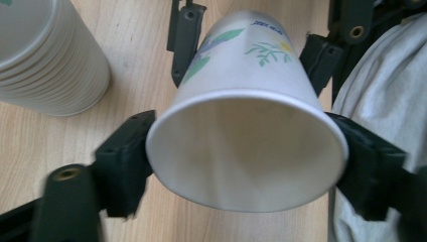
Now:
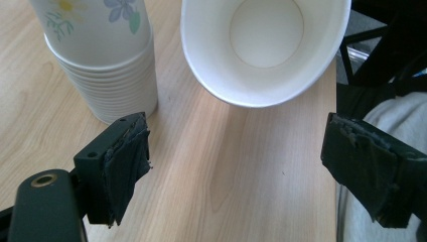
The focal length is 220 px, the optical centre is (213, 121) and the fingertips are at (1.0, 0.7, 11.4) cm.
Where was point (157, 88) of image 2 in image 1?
[106, 55]
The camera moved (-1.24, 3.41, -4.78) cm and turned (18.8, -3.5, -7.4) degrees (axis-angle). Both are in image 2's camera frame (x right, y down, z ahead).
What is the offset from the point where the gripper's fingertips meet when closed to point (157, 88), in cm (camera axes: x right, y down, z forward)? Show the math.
In image 1: (106, 55)
Lens distortion: small
With the camera's turn undone = (106, 55) rotated by (-18.8, 3.5, 7.4) degrees = (131, 118)
Parallax in y = 118 - 88 = 30 px
Pixels from centre = 118 - 121 = -3 px
Depth = (focal length * move down - pixels from centre * move ahead) / parallax = (220 * 3.41 - (-3) * (-4.78)) / 30 = (750.2 - 14.34) / 30 = 735.86 / 30 = 24.5 cm
Right of the camera = (x - centre x) * depth / focal length = (157 - 213) * 24.5 / 220 = -6.2 cm
Down from the camera = (y - centre y) * depth / focal length = (88 - 121) * 24.5 / 220 = -3.7 cm
From the fingertips = (right, down, depth) - fingertips = (-6.2, -3.7, 24.5) - (1.0, 0.7, 11.4) = (-7.2, -4.4, 13.1) cm
Would the fingertips close on that exact spot? no
